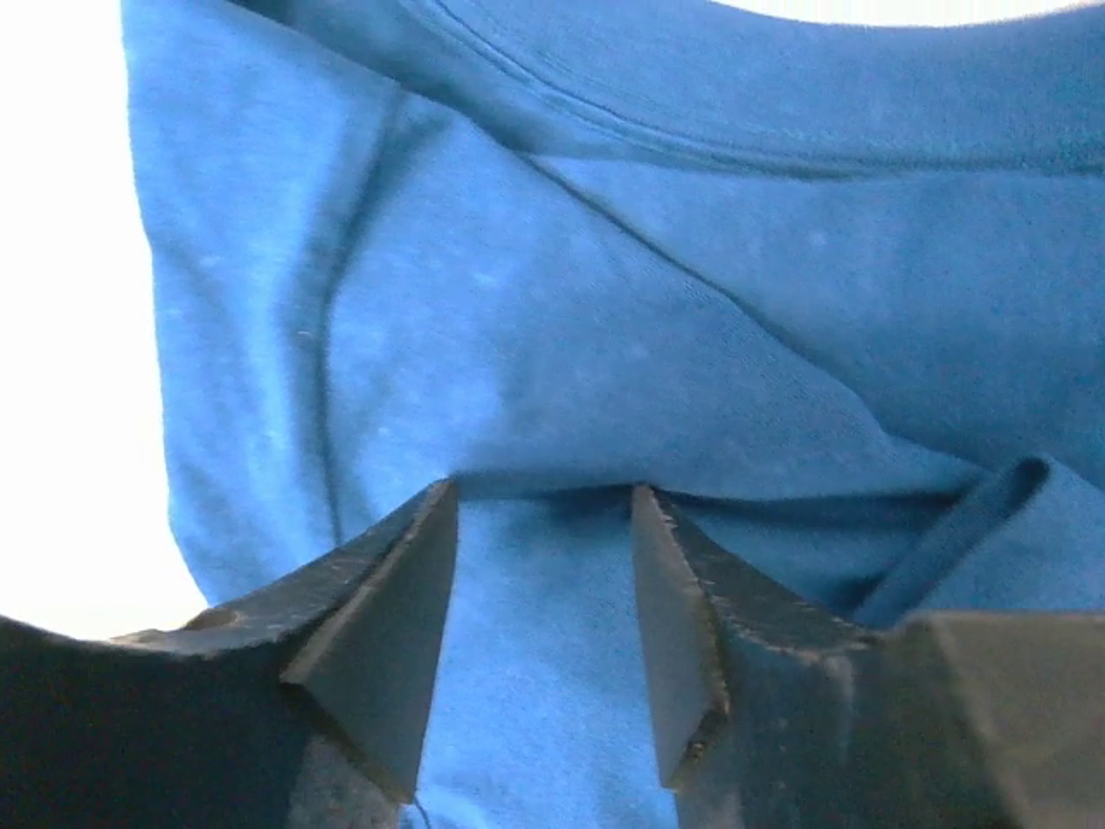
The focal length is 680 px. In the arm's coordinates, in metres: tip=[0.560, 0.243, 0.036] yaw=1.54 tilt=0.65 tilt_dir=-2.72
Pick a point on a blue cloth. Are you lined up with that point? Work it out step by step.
Blue cloth: at (555, 254)
Going straight down, the gripper lands at: (548, 488)
Error right in the image ≈ 0.001 m
Error up in the image ≈ 0.051 m
Image right, in the arm's axes = (cos(yaw), sin(yaw)) = (cos(1.54), sin(1.54)) = (0.031, 1.000)
Image up, in the arm's axes = (-sin(yaw), cos(yaw)) = (-1.000, 0.031)
Move = error right · image right + error up · image up = 0.001 · (0.031, 1.000) + 0.051 · (-1.000, 0.031) = (-0.051, 0.003) m
New position = tip + move = (0.560, 0.243) + (-0.051, 0.003) = (0.509, 0.246) m
Distance to move = √((-0.051)² + 0.003²) = 0.051 m
Lined up (within 0.02 m)? 0.051 ≥ 0.02, so no
